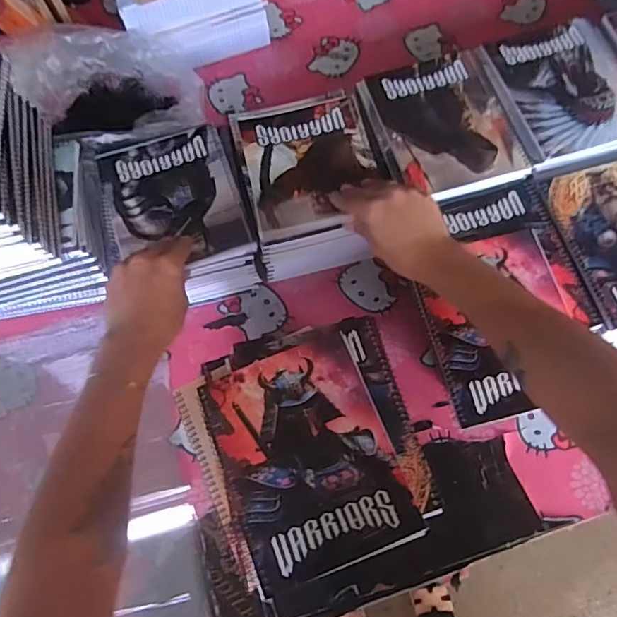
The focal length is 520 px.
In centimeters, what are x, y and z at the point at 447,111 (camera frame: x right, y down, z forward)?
(17.4, -23.9, 65.7)

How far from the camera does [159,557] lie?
555mm

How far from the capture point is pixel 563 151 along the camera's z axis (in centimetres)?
61.3

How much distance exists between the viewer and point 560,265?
0.56 metres

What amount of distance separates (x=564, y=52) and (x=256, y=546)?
69.8cm

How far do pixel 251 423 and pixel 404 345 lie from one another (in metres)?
0.25

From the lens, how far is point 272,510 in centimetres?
43.1

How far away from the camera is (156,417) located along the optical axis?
62.2 cm

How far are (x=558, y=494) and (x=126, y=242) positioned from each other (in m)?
0.57

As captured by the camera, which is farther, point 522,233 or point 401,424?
point 522,233

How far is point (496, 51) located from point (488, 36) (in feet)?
0.68

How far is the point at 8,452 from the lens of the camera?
632 millimetres

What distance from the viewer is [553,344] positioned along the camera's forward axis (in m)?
0.40

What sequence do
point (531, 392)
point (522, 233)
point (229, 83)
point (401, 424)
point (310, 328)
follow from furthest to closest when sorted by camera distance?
1. point (229, 83)
2. point (522, 233)
3. point (310, 328)
4. point (401, 424)
5. point (531, 392)

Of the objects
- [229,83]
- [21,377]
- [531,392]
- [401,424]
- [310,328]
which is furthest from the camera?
[229,83]

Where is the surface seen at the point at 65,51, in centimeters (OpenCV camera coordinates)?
(-33.8, -35.6, 80.4)

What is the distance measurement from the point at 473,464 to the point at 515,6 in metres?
0.76

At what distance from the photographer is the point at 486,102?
2.161 feet

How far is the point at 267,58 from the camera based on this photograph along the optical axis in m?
0.89

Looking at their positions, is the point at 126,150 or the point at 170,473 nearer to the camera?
the point at 170,473

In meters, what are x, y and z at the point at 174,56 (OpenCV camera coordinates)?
(-0.185, -0.350, 0.792)

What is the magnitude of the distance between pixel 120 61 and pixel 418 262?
0.61 metres

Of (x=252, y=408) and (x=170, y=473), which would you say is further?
(x=170, y=473)
